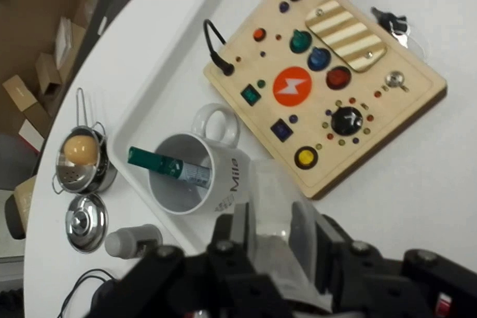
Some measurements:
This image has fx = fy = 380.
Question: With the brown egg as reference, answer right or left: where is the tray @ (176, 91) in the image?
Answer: right

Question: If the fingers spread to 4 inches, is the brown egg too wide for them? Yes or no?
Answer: no

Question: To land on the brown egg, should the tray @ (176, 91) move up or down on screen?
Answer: down

